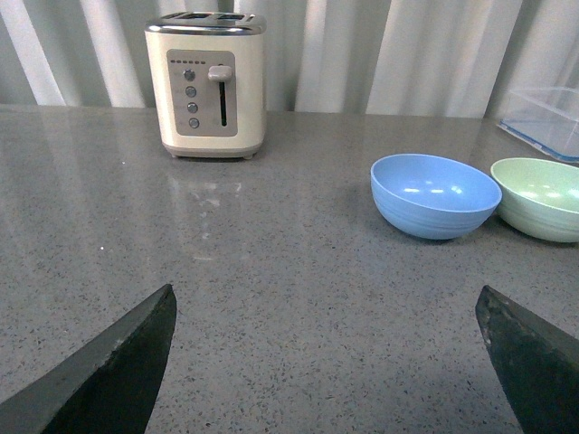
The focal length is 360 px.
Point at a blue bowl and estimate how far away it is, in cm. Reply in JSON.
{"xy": [434, 193], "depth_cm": 44.2}
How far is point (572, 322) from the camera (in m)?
0.296
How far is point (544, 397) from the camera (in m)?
0.078
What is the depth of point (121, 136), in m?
0.627
